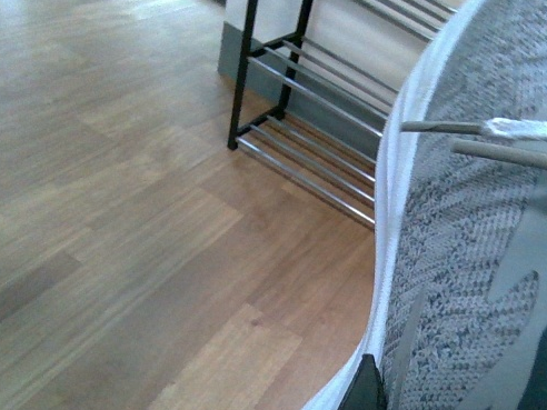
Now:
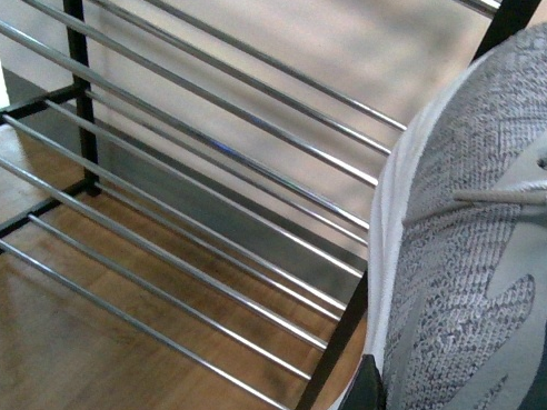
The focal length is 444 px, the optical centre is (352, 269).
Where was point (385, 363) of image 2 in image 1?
on the gripper
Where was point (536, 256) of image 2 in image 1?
moved
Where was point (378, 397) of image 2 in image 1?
on the gripper
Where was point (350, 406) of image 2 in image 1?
on the gripper
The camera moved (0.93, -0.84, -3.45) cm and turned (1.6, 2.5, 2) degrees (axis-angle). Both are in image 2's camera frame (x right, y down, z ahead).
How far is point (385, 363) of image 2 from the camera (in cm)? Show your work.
In image 1: it moves with the camera, so can't triangulate
Depth by eye: about 9.1 cm
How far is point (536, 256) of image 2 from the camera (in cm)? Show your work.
In image 1: it moved, so can't triangulate
Depth by eye: about 8.3 cm
